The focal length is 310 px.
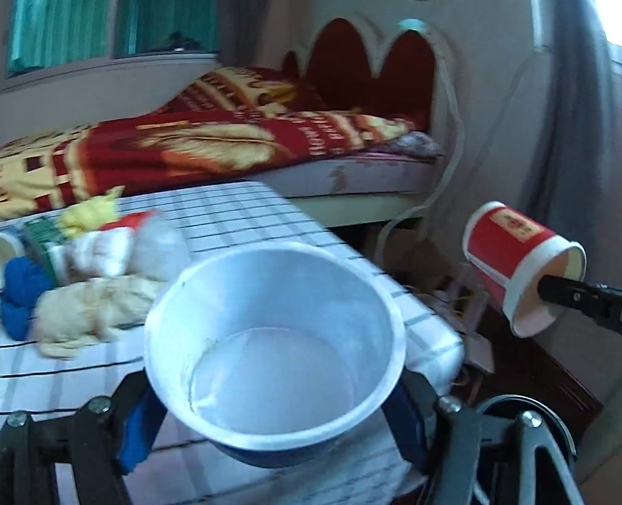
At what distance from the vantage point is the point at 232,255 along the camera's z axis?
0.106 metres

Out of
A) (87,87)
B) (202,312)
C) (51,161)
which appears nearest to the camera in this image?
(202,312)

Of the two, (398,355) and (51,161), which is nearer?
(398,355)

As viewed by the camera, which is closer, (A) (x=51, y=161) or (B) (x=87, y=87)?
(A) (x=51, y=161)

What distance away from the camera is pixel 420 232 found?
1139 millimetres

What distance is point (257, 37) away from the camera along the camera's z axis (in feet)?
5.765

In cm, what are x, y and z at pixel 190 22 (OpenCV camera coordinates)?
(-80.4, -168.1, 165.3)

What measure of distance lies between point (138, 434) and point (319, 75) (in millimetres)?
1777

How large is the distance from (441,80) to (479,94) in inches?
5.67

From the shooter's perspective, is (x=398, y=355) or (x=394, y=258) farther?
(x=394, y=258)

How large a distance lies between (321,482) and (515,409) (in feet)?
1.328

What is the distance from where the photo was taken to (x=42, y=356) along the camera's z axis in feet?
0.548

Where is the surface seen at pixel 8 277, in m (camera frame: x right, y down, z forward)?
(-0.286, 0.022, 0.187)

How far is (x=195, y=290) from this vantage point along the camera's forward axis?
98mm

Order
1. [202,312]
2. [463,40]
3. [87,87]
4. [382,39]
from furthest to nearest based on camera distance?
1. [87,87]
2. [382,39]
3. [463,40]
4. [202,312]

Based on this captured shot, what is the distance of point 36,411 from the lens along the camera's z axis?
0.125 meters

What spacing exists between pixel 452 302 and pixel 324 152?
69.3 cm

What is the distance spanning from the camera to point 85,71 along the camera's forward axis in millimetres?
1328

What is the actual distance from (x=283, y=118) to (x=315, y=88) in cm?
95.9

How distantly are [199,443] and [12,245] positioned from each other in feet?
1.011

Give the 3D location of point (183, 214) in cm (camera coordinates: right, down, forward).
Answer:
(-19.4, -6.0, 44.3)

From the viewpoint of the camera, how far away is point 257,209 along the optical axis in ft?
1.548

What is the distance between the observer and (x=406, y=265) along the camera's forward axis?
3.707ft
